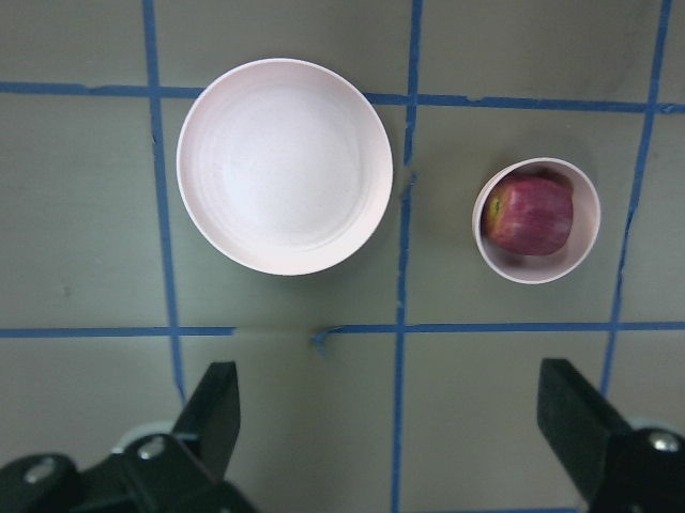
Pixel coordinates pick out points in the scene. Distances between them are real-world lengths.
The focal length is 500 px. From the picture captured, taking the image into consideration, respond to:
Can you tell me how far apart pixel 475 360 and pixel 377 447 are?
0.151 m

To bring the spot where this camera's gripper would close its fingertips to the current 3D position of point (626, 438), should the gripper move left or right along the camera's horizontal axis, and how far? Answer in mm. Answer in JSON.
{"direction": "right", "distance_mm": 47}

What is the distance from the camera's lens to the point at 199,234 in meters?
0.493

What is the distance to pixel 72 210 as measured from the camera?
0.477 m

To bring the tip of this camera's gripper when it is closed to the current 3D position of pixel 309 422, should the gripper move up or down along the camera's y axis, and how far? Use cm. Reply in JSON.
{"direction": "down", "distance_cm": 14.9}

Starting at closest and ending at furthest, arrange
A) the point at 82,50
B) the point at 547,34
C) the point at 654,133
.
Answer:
the point at 82,50 → the point at 547,34 → the point at 654,133

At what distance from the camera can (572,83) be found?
484mm

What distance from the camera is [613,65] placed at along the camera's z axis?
0.482 metres

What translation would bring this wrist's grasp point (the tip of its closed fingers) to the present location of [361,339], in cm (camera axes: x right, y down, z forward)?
(-0.1, 5.2, 37.7)

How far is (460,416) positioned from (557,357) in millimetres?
127

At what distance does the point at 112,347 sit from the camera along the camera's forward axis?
0.517 meters

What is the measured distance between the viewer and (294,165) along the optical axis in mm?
477

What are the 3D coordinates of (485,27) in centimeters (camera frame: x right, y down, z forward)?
(12.4, -21.1, 46.3)

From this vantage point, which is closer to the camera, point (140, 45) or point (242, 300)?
point (140, 45)

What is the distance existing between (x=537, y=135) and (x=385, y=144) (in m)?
0.159

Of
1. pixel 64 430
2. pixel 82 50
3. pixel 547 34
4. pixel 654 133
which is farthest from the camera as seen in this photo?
pixel 64 430

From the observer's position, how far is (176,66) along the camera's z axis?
1.478ft

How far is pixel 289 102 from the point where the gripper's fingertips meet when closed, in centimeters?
35.6

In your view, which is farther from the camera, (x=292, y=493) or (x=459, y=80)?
(x=292, y=493)

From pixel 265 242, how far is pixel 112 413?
25.6 cm

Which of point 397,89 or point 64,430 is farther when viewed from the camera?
point 64,430

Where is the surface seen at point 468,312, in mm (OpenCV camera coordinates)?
(126, 63, 539)

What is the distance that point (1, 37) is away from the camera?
433 millimetres

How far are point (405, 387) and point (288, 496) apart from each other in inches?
7.50

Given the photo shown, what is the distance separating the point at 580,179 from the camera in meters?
0.457

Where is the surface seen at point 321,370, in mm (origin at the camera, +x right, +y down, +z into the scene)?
(-32, 126, 543)

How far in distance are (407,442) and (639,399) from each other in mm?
278
